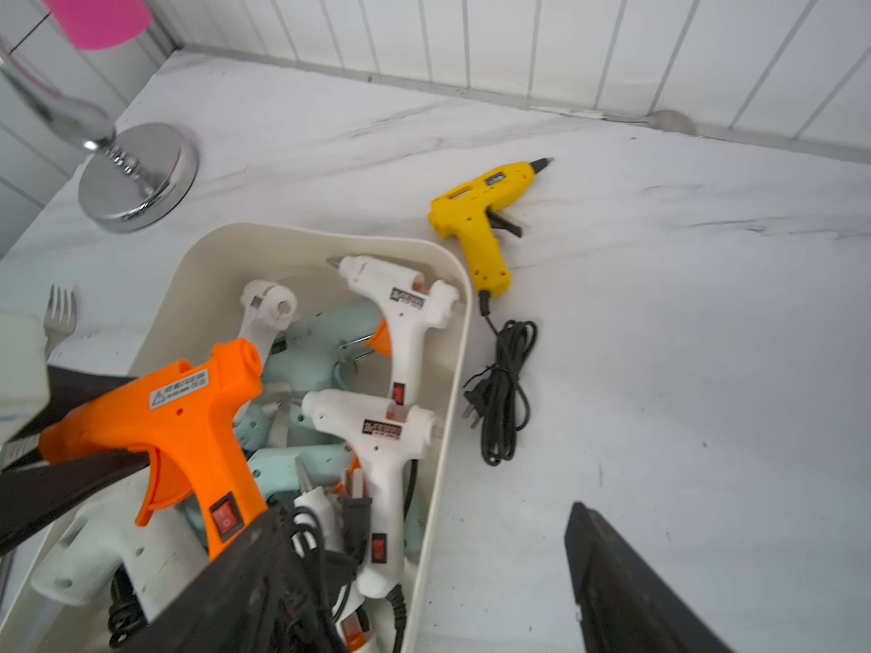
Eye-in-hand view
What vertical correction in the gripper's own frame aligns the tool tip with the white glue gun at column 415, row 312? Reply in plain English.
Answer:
You'd move 3.8 cm down.
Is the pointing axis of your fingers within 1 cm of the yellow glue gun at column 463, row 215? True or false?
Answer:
false
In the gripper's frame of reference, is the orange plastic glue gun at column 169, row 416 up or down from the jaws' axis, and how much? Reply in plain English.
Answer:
Shift 3.3 cm down.
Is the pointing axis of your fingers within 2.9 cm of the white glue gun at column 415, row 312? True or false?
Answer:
false
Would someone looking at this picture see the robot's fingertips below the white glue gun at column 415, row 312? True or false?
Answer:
True.
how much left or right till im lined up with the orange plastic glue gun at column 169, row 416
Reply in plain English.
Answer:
About 12.4 cm to the left.
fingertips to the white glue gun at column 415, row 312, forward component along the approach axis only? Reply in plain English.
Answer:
Around 19.3 cm forward.
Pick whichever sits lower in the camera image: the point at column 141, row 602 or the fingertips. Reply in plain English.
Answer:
The point at column 141, row 602 is lower in the camera image.
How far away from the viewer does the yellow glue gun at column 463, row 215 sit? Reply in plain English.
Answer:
Maybe 36.6 cm.
